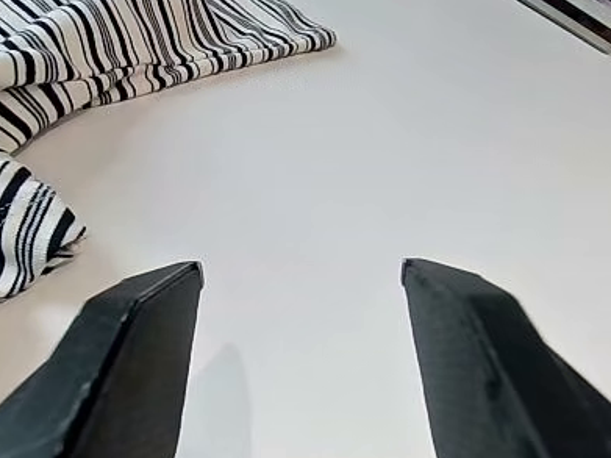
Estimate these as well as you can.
- point (77, 91) vs point (19, 368) closest: point (19, 368)
- farther item, point (577, 158) vs point (335, 372): point (577, 158)
- point (74, 39) z distance from camera: 200 mm
- sensor-to-point (514, 158) distance: 299 mm
- estimated depth of point (444, 128): 293 mm
